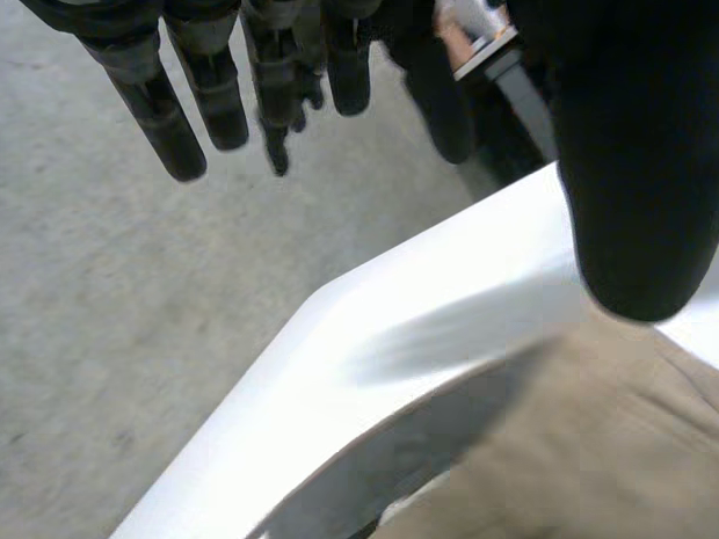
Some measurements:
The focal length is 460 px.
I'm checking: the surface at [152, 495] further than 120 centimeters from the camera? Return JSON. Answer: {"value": false}
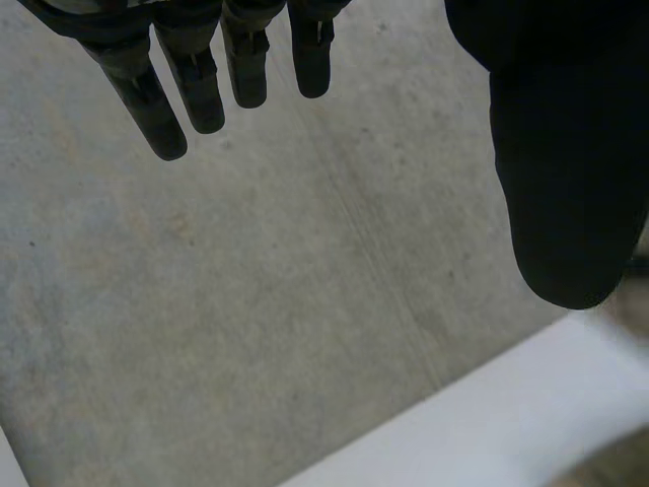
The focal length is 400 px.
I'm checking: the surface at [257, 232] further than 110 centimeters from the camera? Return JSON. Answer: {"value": false}
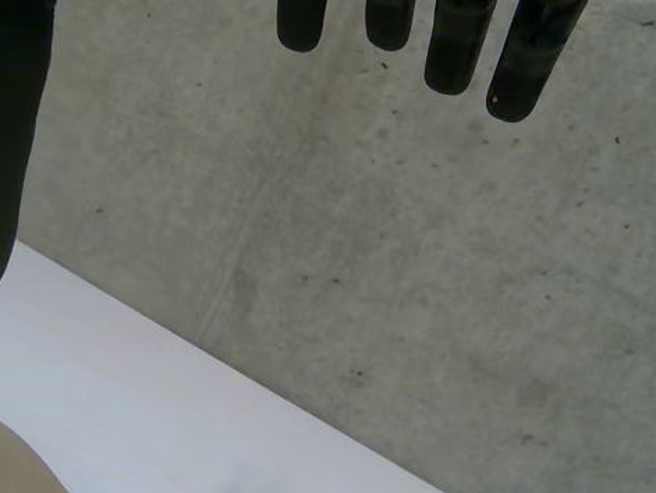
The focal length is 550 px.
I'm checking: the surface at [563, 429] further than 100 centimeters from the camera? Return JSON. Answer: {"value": false}
